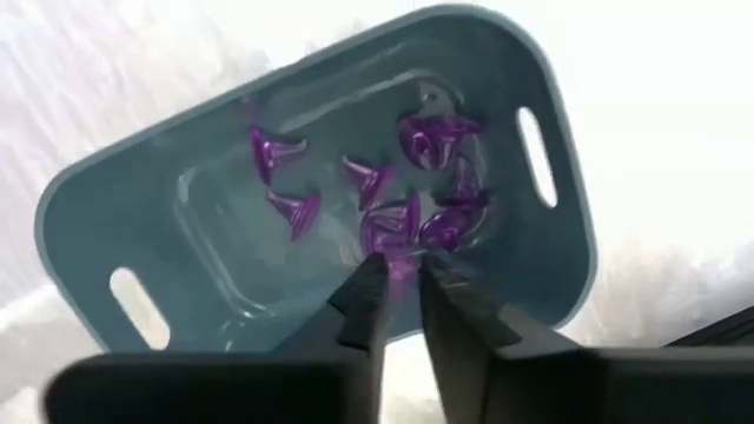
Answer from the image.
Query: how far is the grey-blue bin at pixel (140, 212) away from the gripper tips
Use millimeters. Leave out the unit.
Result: 105
